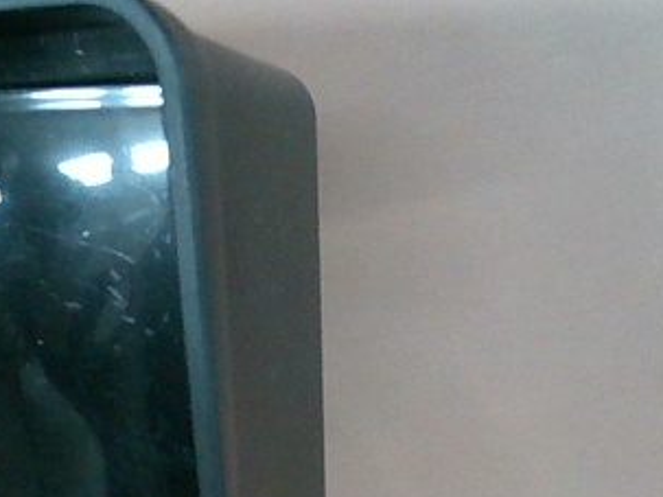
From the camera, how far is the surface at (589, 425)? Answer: 35.5 centimetres
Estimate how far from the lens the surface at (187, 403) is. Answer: 24.0 centimetres
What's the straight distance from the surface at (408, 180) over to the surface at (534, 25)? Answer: 7.1 centimetres
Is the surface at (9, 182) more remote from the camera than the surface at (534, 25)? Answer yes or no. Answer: No
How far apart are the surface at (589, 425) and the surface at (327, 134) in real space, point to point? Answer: 16.3 centimetres
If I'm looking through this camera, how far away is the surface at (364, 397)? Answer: 35.9 centimetres
